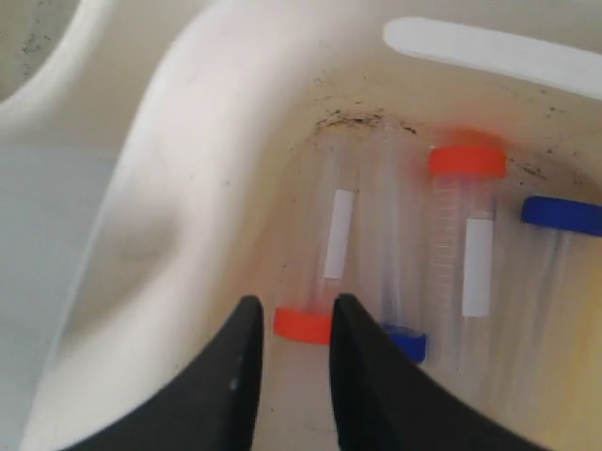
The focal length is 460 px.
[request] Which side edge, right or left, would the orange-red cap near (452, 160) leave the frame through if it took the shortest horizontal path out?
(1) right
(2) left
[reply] 1
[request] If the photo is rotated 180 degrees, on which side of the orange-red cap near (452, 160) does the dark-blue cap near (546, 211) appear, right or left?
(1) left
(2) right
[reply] 1
